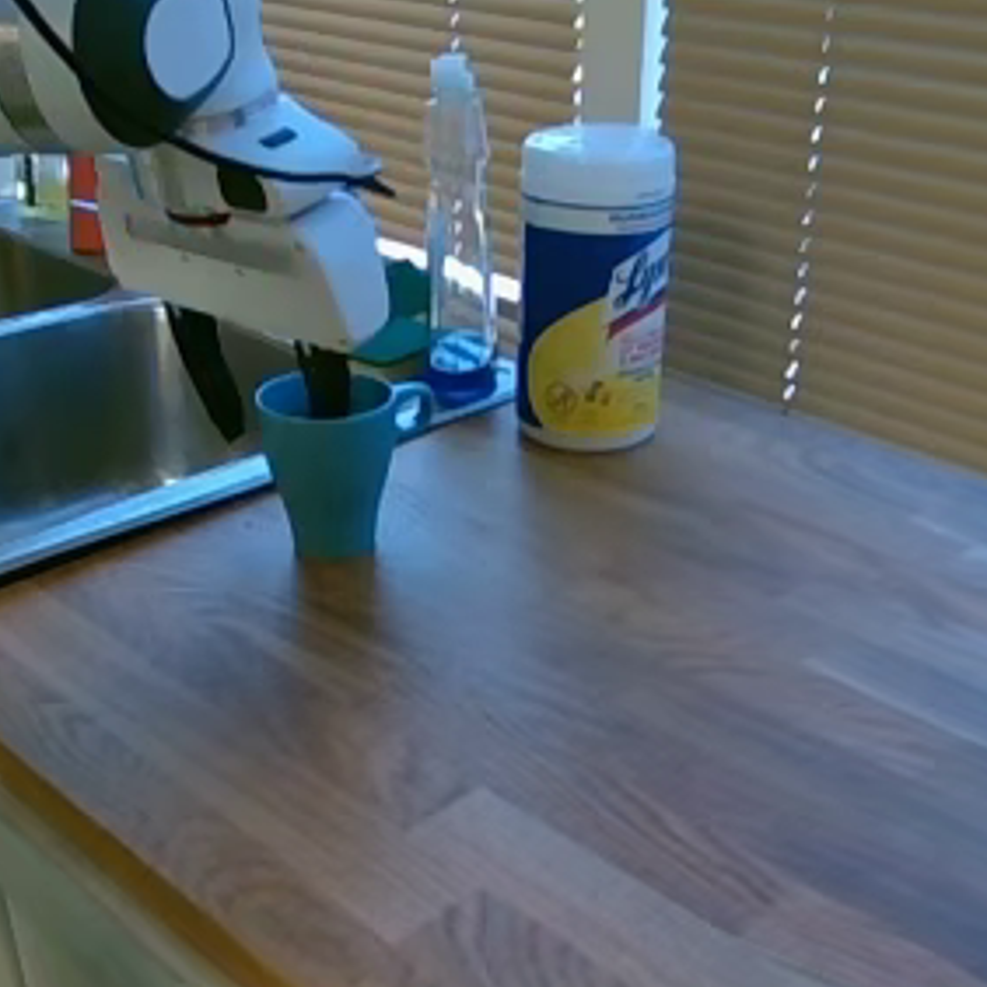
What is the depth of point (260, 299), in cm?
74.6
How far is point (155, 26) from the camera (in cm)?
58.2
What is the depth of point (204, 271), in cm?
76.3
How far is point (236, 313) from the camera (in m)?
0.767
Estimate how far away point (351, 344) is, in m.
0.724
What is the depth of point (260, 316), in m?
0.754
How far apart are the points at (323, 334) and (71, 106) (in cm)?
18.2
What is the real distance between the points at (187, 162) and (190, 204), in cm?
2.4
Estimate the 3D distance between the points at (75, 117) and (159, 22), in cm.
5.4
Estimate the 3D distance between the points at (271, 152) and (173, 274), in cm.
12.9
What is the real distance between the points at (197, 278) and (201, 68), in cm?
16.9
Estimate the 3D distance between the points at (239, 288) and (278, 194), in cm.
9.3
